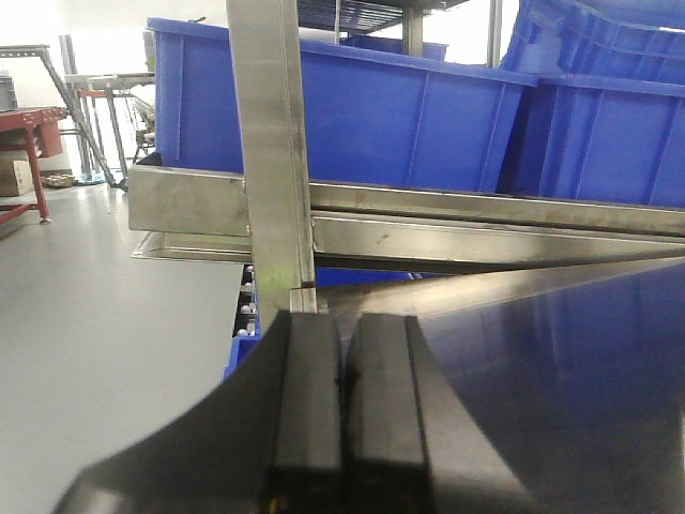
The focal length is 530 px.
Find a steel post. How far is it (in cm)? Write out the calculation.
Location: (273, 150)
Opposite edges: (244, 166), (306, 159)
Apparent size = sqrt((306 - 244)^2 + (166 - 159)^2) = 62 px
Real size: about 5.7 cm
Distance = focal length * real size / apparent size = 530 * 5.7 / 62 = 48.7 cm
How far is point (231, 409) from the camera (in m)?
0.079
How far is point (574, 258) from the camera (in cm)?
57.6
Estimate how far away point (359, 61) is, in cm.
59.1
